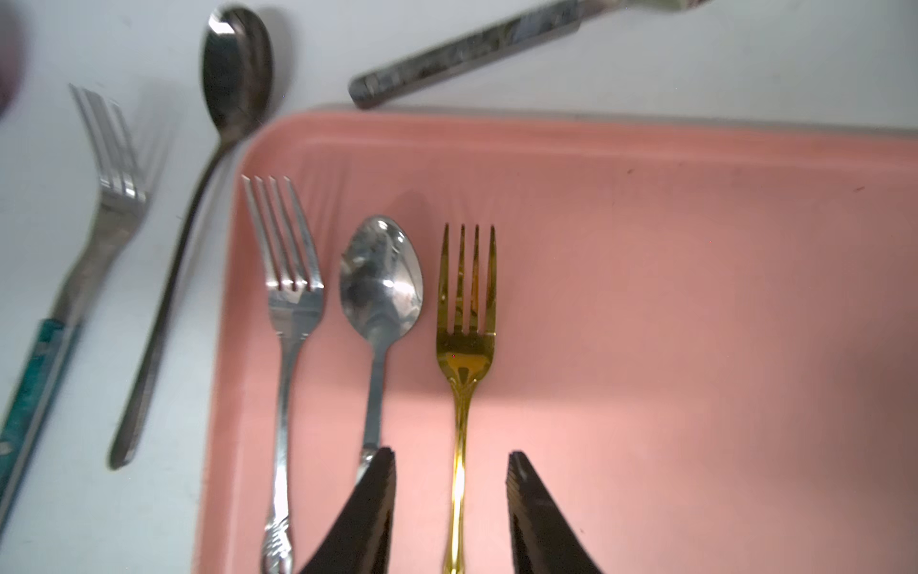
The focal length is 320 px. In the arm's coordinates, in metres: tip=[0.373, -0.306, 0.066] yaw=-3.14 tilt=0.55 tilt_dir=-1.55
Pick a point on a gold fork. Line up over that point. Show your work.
Gold fork: pixel (464, 349)
Going straight down, the gripper lands at: (455, 409)
Gap right in the image ≈ 0.004 m
Gap up in the image ≈ 0.025 m
Image right, in the arm's axes = (cos(yaw), sin(yaw)) = (cos(-3.14), sin(-3.14)) = (-1.000, -0.002)
Image up, in the arm's axes = (-sin(yaw), cos(yaw)) = (0.002, -1.000)
Move = gap right * image right + gap up * image up = 0.004 * (-1.000, -0.002) + 0.025 * (0.002, -1.000) = (-0.004, -0.025) m
New position = tip + move = (0.373, -0.306) + (-0.004, -0.025) = (0.369, -0.331) m
Distance to move = sqrt((-0.004)^2 + (-0.025)^2) = 0.025 m
Lined up already (within 0.02 m)? 0.025 >= 0.02, so no
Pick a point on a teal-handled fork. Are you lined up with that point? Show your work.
Teal-handled fork: pixel (122, 200)
Going straight down, the gripper lands at: (455, 409)
Gap right in the image ≈ -0.169 m
Gap up in the image ≈ 0.094 m
Image right, in the arm's axes = (cos(yaw), sin(yaw)) = (cos(-3.14), sin(-3.14)) = (-1.000, -0.002)
Image up, in the arm's axes = (-sin(yaw), cos(yaw)) = (0.002, -1.000)
Move = gap right * image right + gap up * image up = -0.169 * (-1.000, -0.002) + 0.094 * (0.002, -1.000) = (0.169, -0.094) m
New position = tip + move = (0.373, -0.306) + (0.169, -0.094) = (0.542, -0.400) m
Distance to move = sqrt(0.169^2 + (-0.094)^2) = 0.193 m
Lined up (within 0.02 m)? 0.193 >= 0.02, so no
